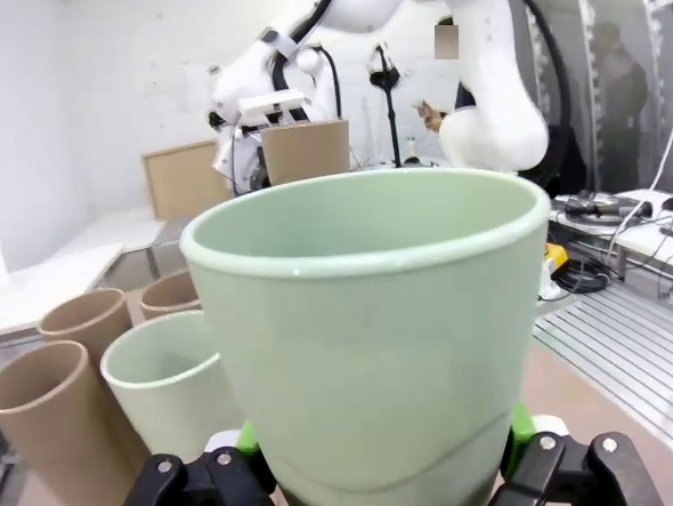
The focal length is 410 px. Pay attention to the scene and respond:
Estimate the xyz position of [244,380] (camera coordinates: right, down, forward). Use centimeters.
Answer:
(-1.8, 2.5, 7.6)

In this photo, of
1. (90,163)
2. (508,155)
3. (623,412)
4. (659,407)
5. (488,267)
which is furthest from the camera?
(90,163)

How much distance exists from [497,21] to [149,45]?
313.2cm

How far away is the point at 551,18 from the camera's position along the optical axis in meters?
2.814

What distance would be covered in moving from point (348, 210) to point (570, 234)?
1.071m

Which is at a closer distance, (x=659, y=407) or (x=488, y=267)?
(x=488, y=267)

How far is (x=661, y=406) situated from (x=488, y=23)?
67.3cm

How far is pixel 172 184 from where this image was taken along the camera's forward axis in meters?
2.082

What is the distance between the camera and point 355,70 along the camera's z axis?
2.984m

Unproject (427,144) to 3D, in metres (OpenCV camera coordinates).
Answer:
(0.765, -0.923, 3.369)

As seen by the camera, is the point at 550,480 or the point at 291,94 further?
the point at 291,94

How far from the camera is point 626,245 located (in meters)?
0.798

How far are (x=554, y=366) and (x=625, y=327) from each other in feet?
1.323

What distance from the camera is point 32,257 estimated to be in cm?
183.7

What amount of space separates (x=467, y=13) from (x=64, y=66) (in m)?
3.118

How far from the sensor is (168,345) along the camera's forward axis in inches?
10.48

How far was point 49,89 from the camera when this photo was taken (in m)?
2.198

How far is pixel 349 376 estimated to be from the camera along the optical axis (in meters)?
0.064

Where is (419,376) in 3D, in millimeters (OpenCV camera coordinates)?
(13, 20, 64)

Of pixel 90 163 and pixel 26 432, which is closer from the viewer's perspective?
pixel 26 432

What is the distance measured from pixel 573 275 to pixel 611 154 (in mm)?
2636

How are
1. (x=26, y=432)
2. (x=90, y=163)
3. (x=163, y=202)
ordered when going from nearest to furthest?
(x=26, y=432) → (x=163, y=202) → (x=90, y=163)

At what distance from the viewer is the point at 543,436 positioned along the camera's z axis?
0.088 m
